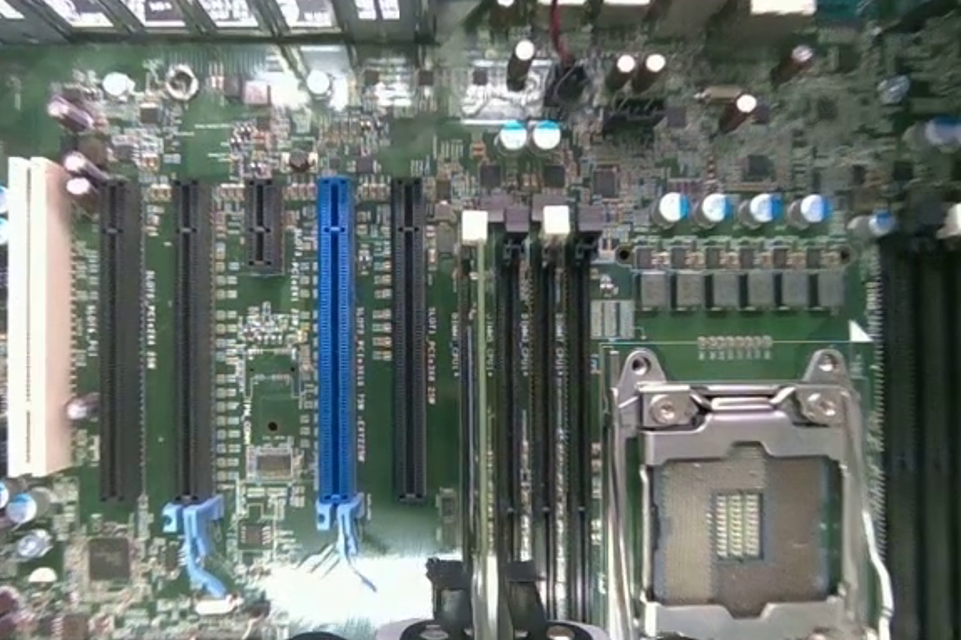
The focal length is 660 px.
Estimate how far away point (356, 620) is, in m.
0.189
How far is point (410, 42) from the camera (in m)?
0.193
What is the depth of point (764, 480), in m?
0.190
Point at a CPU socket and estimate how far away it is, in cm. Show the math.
Location: (744, 515)
Endpoints: (607, 502), (868, 502)
Span in pixels = 868 - 607 = 261 px
Real span ≈ 7.6 cm
Depth = focal length * real span / span in pixels = 660 * 7.6 / 261 = 19.2 cm
